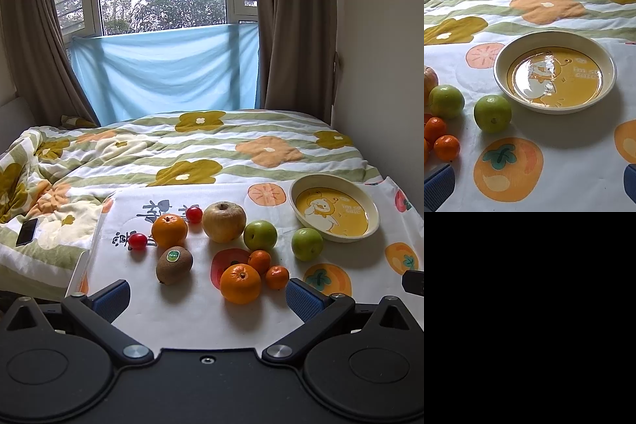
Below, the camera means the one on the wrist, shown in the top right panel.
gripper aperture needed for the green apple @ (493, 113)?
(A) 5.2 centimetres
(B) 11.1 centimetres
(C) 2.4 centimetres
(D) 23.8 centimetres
(A)

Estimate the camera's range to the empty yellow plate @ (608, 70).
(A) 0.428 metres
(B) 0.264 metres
(A)

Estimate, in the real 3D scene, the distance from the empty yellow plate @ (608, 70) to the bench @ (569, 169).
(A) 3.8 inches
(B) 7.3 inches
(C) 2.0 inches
(B)

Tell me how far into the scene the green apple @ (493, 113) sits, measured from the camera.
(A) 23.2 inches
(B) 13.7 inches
(B)

